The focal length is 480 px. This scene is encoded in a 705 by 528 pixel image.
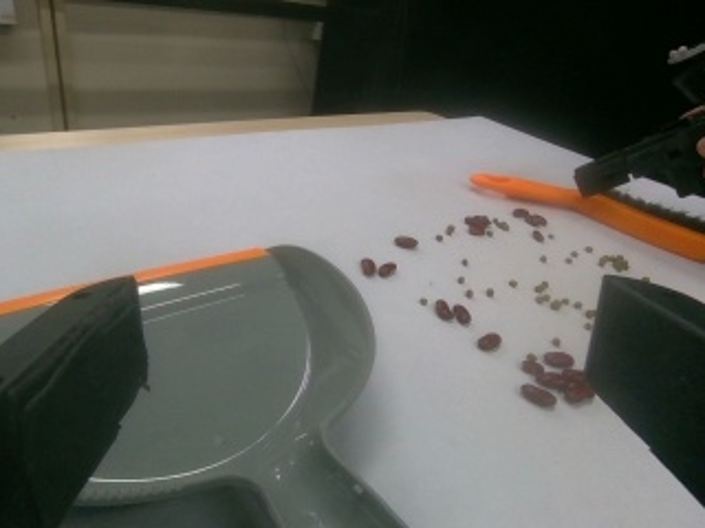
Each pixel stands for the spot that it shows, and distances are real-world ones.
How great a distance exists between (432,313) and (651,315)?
19.8 cm

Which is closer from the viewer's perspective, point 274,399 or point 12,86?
point 274,399

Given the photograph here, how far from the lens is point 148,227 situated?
295 mm

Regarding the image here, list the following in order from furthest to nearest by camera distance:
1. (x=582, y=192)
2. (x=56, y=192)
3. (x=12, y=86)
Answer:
(x=12, y=86), (x=582, y=192), (x=56, y=192)

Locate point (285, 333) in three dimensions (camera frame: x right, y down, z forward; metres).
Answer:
(-0.033, 0.034, 0.233)

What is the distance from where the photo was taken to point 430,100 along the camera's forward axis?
1.41m

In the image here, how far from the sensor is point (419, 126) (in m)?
0.63

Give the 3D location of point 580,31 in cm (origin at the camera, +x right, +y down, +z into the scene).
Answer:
(44.5, -45.6, 96.6)

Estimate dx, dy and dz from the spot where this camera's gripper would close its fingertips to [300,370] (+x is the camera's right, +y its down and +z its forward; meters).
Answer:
(-0.025, 0.041, 0.101)

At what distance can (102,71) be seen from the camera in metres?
1.31

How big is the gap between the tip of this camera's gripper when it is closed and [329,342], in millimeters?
124

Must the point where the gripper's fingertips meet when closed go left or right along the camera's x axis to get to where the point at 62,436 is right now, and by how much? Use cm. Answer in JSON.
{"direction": "left", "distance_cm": 4.0}

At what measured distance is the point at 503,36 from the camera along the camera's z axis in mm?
1144

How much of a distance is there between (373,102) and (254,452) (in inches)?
58.44

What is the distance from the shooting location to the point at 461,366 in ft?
0.80

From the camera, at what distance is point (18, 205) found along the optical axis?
287 millimetres

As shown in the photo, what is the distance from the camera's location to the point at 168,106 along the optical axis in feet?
4.84

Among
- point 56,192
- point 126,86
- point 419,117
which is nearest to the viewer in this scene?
point 56,192

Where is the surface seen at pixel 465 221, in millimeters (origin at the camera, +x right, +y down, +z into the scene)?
(90, -35, 393)

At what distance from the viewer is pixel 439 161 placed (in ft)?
1.70

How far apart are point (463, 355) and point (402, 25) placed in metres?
1.39

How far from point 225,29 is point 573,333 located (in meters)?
1.51

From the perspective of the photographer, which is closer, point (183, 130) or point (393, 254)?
point (393, 254)

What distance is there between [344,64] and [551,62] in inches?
28.67

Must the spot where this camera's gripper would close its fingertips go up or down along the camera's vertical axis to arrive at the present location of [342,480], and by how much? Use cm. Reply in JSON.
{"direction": "down", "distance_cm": 5.6}

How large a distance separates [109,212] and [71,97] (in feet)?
4.12
